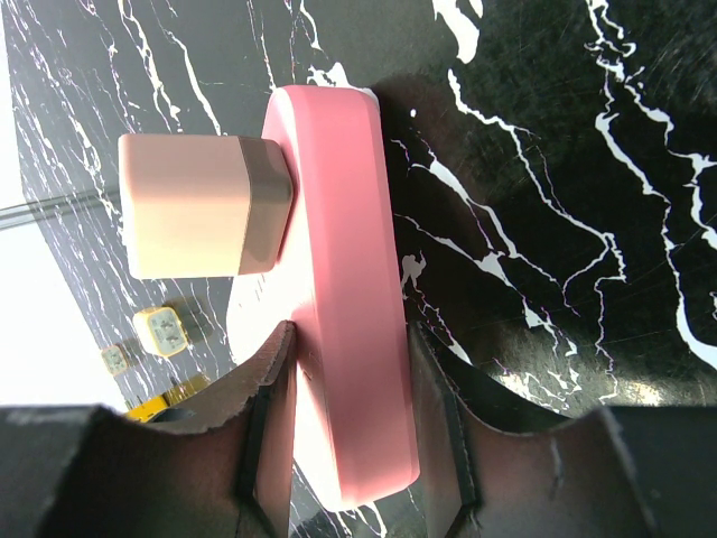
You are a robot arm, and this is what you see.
The camera depth at the point at (674,284) is 10.4 cm.
The camera depth at the beige plug at (202,205) is 11.8 cm.
Measured point to point, the point at (36,111) and the point at (565,304) are 61.1 cm apart.
The estimated distance from the beige plug at (202,205) to the point at (168,206) is 0.8 cm.
In this image, the depth of the point at (660,238) is roughly 10.3 cm.
